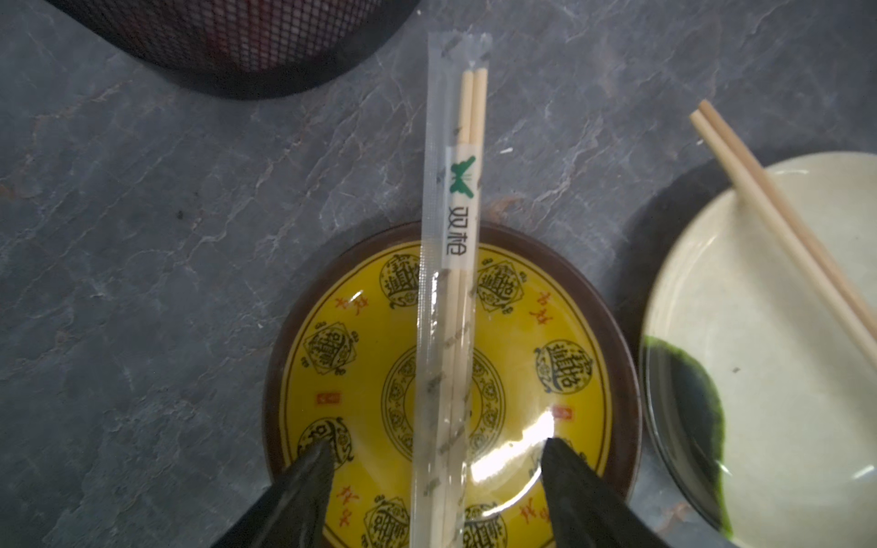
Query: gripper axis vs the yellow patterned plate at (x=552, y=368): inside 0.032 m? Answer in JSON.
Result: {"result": false}
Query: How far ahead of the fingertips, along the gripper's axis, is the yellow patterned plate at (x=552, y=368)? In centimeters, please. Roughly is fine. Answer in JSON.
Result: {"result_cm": 4}
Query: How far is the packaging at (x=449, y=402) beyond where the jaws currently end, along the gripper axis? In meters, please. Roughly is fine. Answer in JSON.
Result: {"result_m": 0.02}
